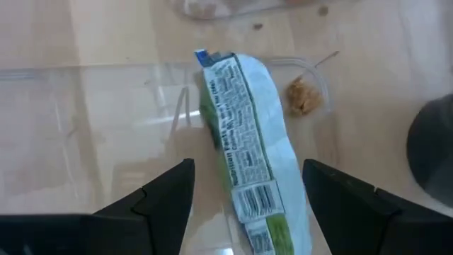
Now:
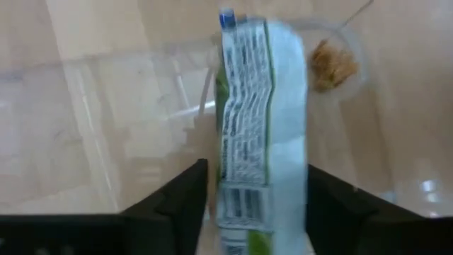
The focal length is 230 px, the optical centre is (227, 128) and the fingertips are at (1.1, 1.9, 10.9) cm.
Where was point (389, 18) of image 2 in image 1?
[349, 64]
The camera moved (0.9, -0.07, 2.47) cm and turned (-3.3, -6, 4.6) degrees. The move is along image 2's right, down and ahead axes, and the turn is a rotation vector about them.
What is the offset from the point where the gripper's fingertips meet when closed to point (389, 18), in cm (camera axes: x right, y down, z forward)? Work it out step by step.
Match in image 1: (349, 64)
Lens distortion: small, but the parallax is too slight for a reliable depth
Depth by eye ≈ 13.4 cm
Right of the camera ≈ 9.6 cm
Down from the camera ≈ -6.6 cm
Offset = (right, down, depth) − fingertips = (9.6, -6.6, 13.4) − (1.1, 1.9, 10.9) = (8.5, -8.5, 2.5) cm
Is that point where the fingertips would close? no
